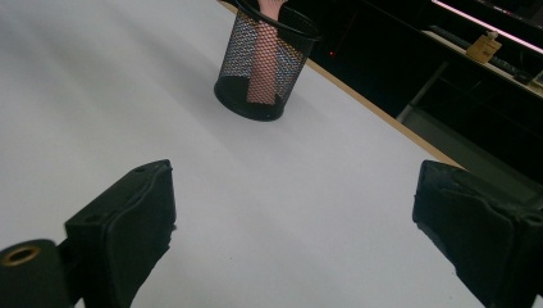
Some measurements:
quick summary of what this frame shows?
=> A gripper's two dark fingers over a pale tabletop, with a black mesh holder containing a pinkish-tan item near the table's edge.
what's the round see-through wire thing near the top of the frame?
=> It's a mesh pen cup.
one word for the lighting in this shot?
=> Dim
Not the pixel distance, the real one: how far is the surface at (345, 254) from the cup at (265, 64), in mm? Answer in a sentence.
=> The distance is about 177 millimetres.
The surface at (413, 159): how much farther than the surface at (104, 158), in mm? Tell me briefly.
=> About 185 millimetres.
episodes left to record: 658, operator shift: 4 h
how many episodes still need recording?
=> There are 658 episodes left to record.
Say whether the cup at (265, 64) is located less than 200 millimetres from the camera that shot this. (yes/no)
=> No
